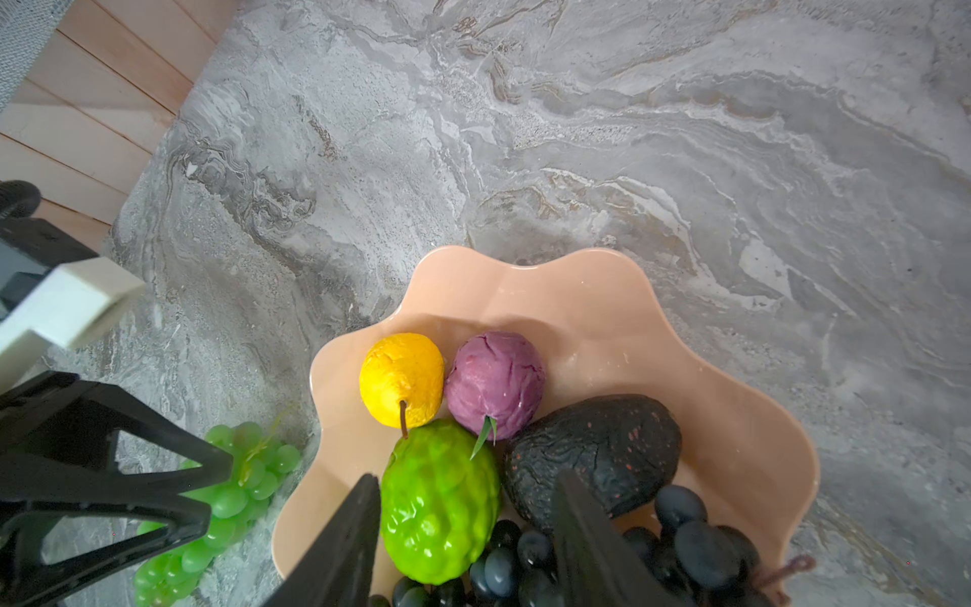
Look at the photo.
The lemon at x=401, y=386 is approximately 5 cm in width.
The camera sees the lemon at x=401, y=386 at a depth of 17 cm.
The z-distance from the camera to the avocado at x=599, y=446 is 15 cm.
